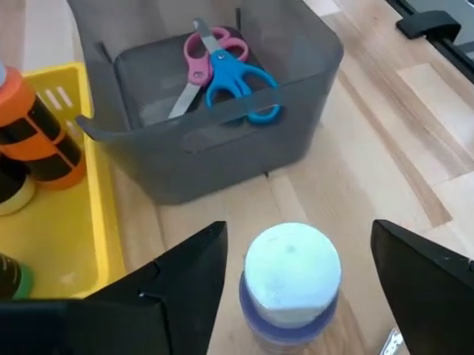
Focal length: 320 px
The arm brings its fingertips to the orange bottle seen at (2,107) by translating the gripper fourteen centimetres to the left, four centimetres up and six centimetres forward.
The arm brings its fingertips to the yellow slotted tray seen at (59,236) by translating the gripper fourteen centimetres to the left, four centimetres down and eight centimetres forward.
